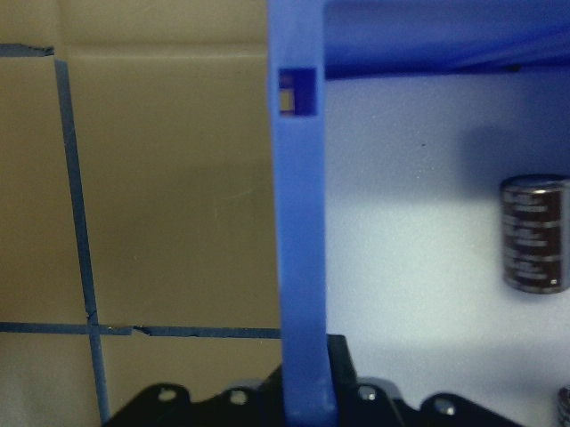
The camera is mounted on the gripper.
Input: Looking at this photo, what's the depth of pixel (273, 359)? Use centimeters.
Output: 38
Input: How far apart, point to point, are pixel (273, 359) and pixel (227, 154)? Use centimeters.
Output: 19
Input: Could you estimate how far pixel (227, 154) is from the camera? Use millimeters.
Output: 338
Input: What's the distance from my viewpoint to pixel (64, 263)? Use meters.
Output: 0.36
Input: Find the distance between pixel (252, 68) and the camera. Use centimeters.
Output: 32
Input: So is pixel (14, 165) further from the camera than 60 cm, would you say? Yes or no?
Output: no
